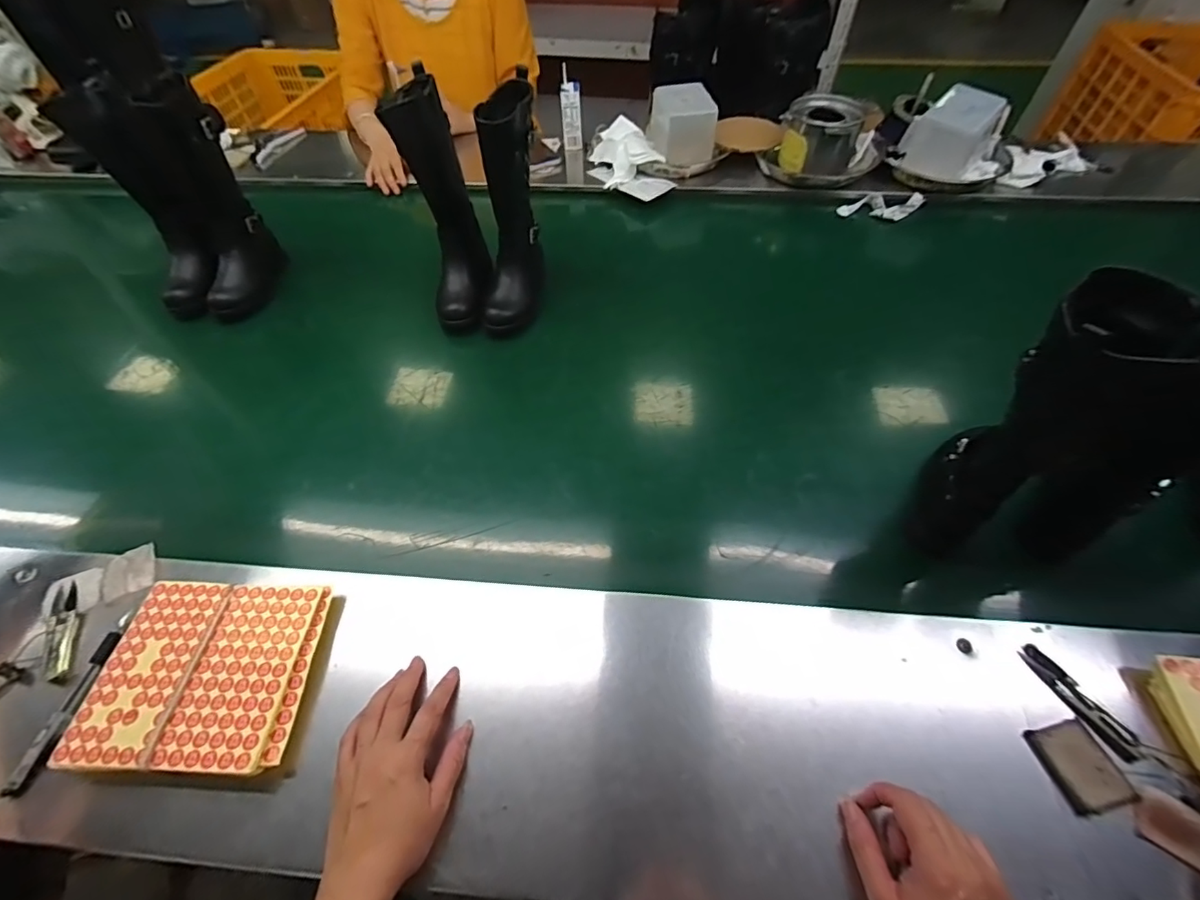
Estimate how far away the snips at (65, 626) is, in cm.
49.9
